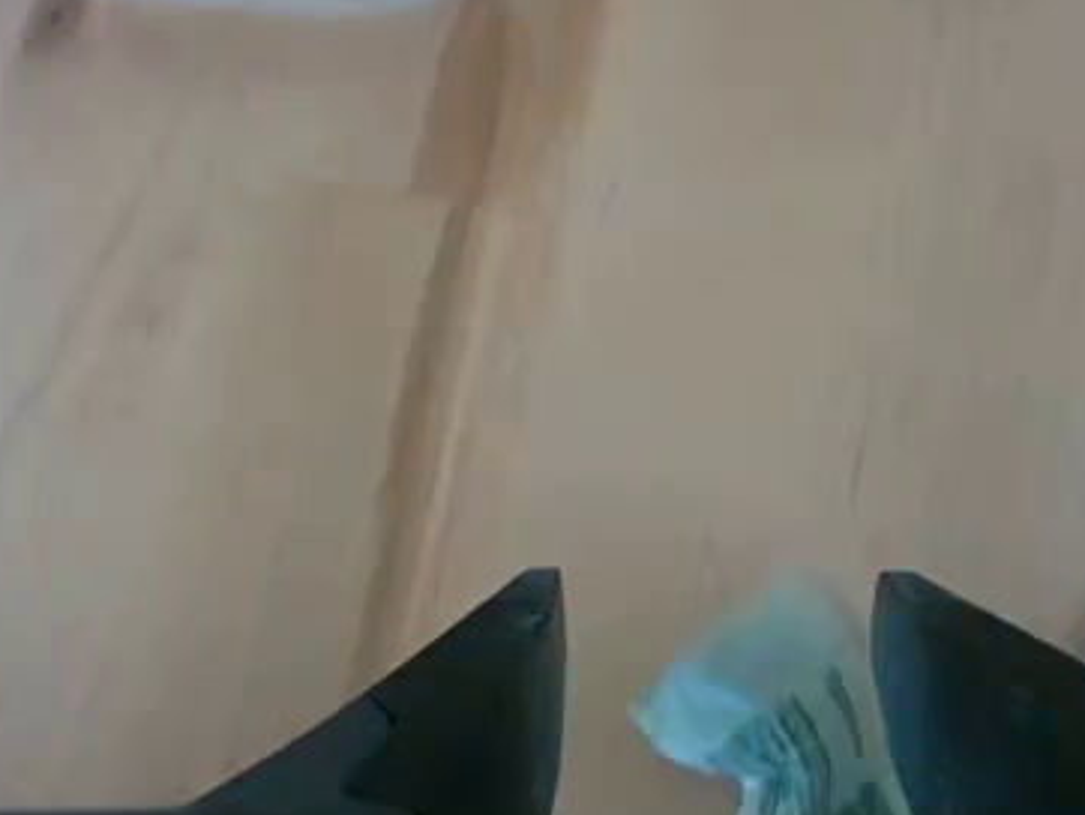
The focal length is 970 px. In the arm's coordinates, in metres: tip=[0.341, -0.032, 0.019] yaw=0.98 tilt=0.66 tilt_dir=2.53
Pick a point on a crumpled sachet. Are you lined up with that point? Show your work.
Crumpled sachet: pixel (792, 765)
Where the gripper would land if lowered vertically: (713, 627)
Error right in the picture: about 0.008 m
Error up in the picture: about -0.016 m
Picture right, in the arm's axes = (cos(yaw), sin(yaw)) = (cos(0.98), sin(0.98)) = (0.557, 0.830)
Picture up, in the arm's axes = (-sin(yaw), cos(yaw)) = (-0.830, 0.557)
Move = error right * picture right + error up * picture up = 0.008 * (0.557, 0.830) + (-0.016) * (-0.830, 0.557) = (0.018, -0.002) m
New position = tip + move = (0.341, -0.032) + (0.018, -0.002) = (0.359, -0.034) m
Length of the move = sqrt(0.018^2 + (-0.002)^2) = 0.018 m
Lined up (within 0.02 m)? 0.018 < 0.02, so yes
